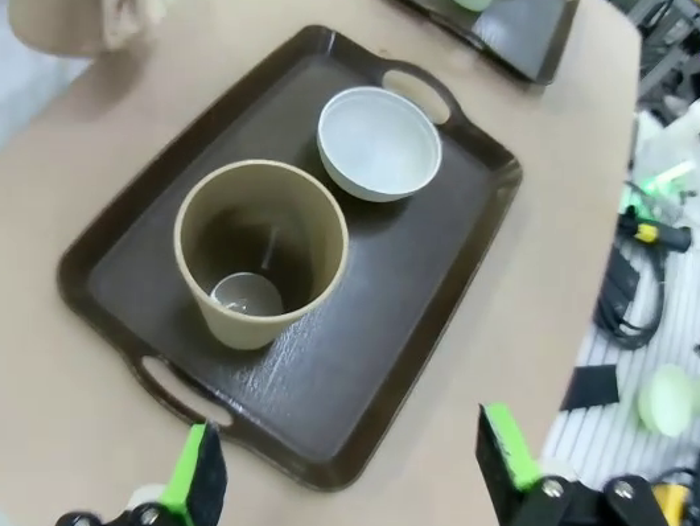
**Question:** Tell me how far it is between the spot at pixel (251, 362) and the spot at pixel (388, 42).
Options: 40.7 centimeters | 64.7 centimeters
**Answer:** 40.7 centimeters

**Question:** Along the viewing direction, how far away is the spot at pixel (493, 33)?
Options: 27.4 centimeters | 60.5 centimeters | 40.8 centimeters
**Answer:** 60.5 centimeters

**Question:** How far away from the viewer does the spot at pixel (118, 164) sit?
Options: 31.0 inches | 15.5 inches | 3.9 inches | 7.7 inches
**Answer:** 15.5 inches

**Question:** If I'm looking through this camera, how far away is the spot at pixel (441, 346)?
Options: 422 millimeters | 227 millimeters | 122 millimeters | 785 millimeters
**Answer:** 422 millimeters

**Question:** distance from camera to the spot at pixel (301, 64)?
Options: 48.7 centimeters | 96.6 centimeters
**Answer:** 48.7 centimeters

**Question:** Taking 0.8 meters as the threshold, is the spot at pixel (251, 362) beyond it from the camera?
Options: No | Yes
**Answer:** No

